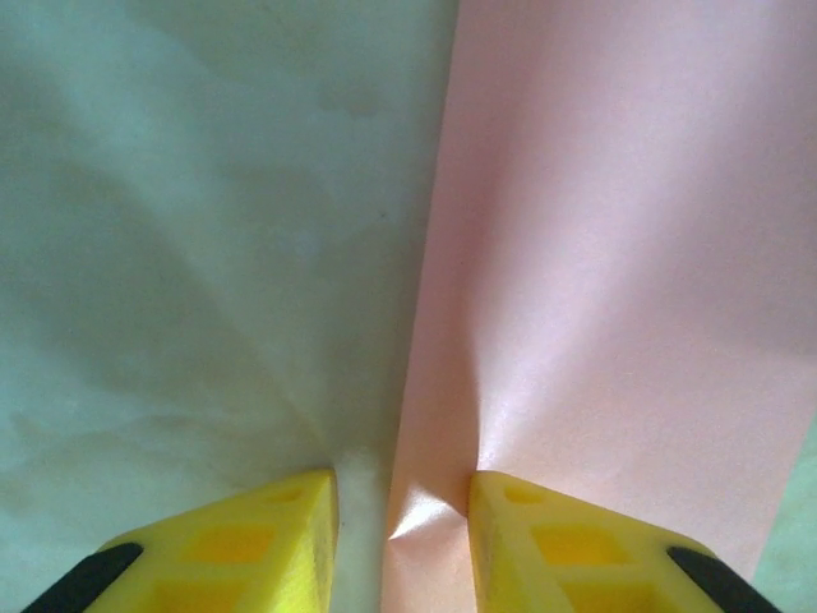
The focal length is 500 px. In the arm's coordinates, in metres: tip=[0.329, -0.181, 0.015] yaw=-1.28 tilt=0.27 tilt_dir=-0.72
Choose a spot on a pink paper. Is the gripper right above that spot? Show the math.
Pink paper: at (614, 350)
Going straight down, the gripper lands at: (402, 488)
Gap right in the image ≈ 0.040 m
Gap up in the image ≈ 0.026 m
Image right, in the arm's axes = (cos(yaw), sin(yaw)) = (cos(-1.28), sin(-1.28)) = (0.287, -0.958)
Image up, in the arm's axes = (-sin(yaw), cos(yaw)) = (0.958, 0.287)
Move = gap right × image right + gap up × image up = 0.040 × (0.287, -0.958) + 0.026 × (0.958, 0.287) = (0.036, -0.031) m
Target = tip + move = (0.329, -0.181) + (0.036, -0.031) = (0.365, -0.212) m
Distance to move = √(0.036² + (-0.031)²) = 0.048 m
Lined up (within 0.02 m)? 0.048 ≥ 0.02, so no
